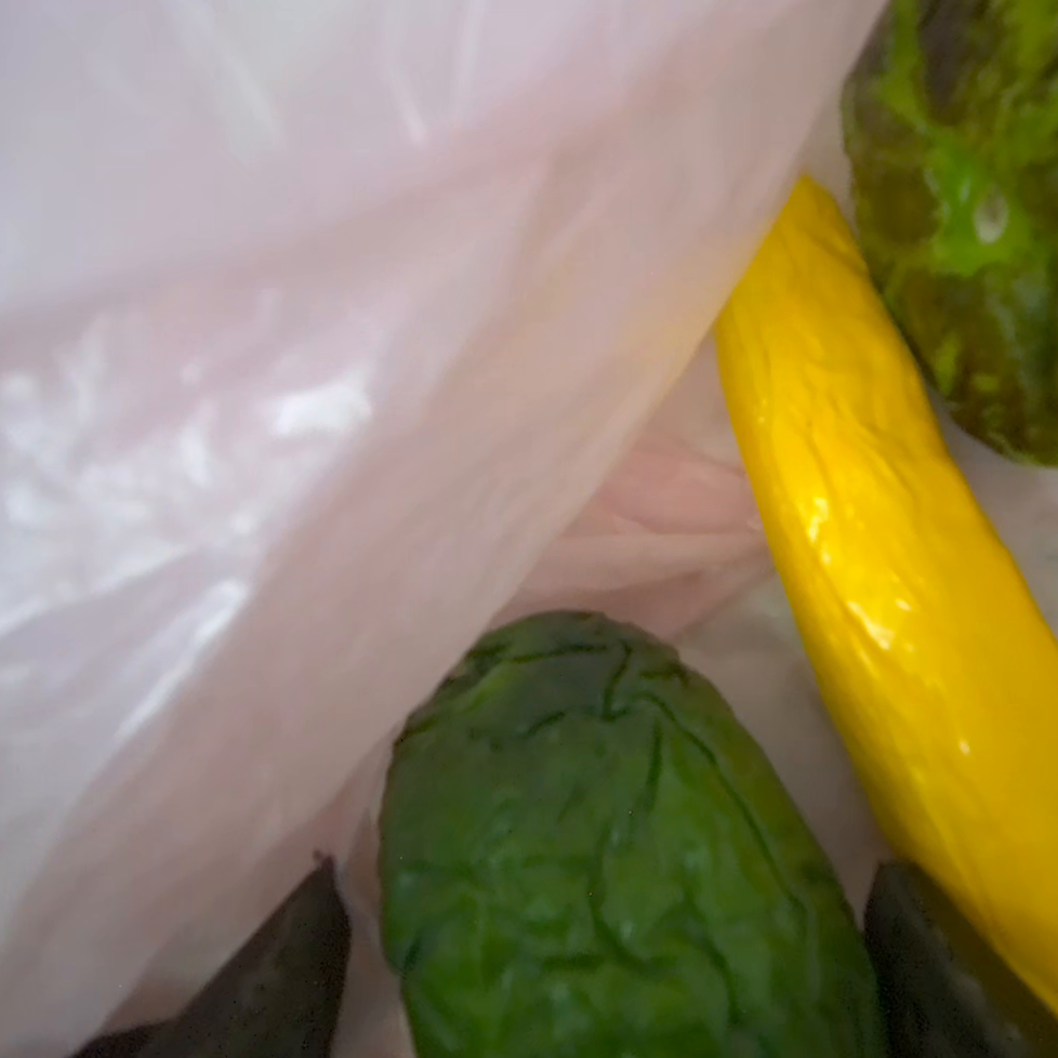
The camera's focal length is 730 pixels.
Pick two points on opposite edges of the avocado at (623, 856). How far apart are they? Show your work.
Physical size ~ 4.9 cm
Edge pixels: (379, 856), (827, 856)
Apparent size = 827 - 379 = 448 px
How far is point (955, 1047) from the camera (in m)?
0.07
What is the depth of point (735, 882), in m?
0.07
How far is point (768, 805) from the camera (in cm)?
8.0
